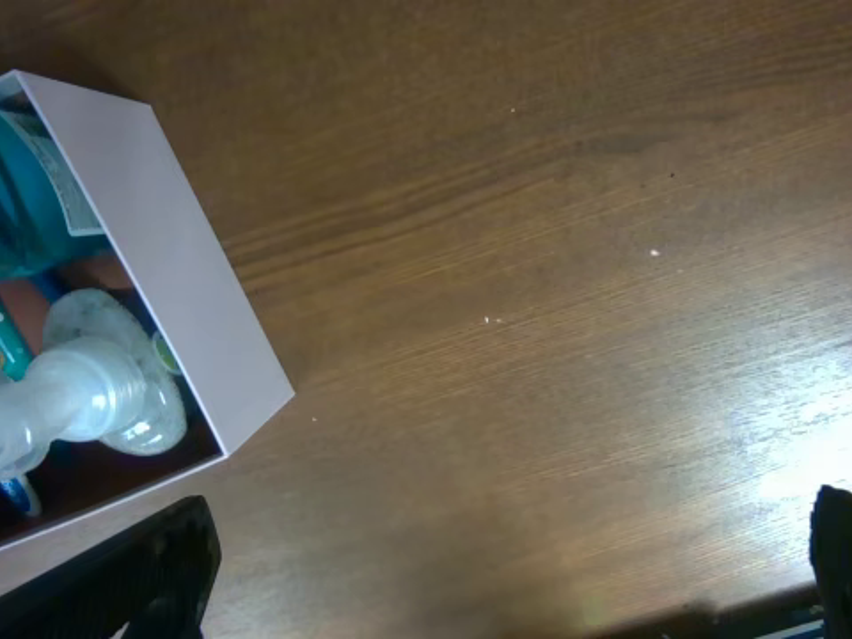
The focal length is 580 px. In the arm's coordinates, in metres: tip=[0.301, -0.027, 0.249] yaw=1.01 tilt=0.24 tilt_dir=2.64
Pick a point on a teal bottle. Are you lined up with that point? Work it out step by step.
Teal bottle: pixel (13, 224)
Where the gripper would land: (500, 294)
Error right in the image: about -0.194 m
Error up in the image: about 0.044 m
Image right, in the arm's axes = (cos(yaw), sin(yaw)) = (cos(1.01), sin(1.01)) = (0.532, 0.847)
Image up, in the arm's axes = (-sin(yaw), cos(yaw)) = (-0.847, 0.532)
Move = error right * image right + error up * image up = -0.194 * (0.532, 0.847) + 0.044 * (-0.847, 0.532) = (-0.140, -0.141) m
Goal = tip + move = (0.301, -0.027) + (-0.140, -0.141) = (0.161, -0.168) m
Length of the move = sqrt((-0.140)^2 + (-0.141)^2) = 0.199 m
Lined up (within 0.02 m)? 0.199 >= 0.02, so no
